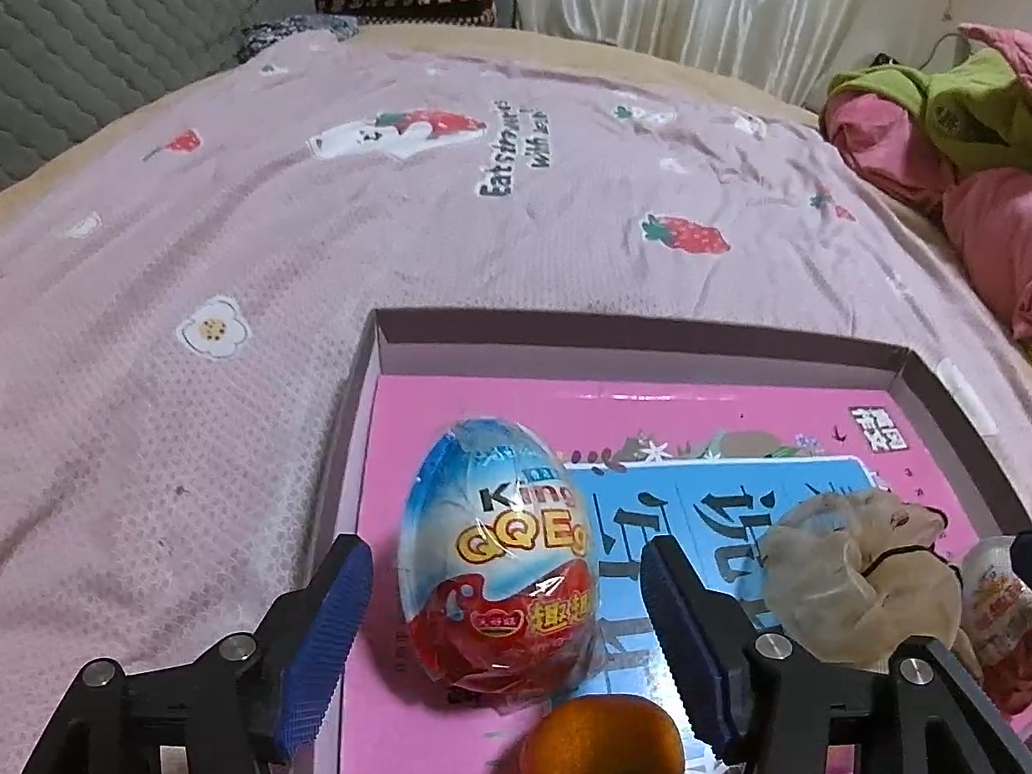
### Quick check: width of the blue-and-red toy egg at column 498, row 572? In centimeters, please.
Around 4.8 centimeters, I'd say.

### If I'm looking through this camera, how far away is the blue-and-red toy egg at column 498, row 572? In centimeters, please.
10.8 centimeters, roughly.

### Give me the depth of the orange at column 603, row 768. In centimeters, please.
I'd estimate 9.1 centimeters.

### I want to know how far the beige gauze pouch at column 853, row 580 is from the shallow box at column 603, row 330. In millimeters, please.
Best guess: 145 millimeters.

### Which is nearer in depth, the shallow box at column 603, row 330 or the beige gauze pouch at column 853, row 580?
The beige gauze pouch is closest.

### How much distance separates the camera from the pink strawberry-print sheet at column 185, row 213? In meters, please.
The depth is 0.280 meters.

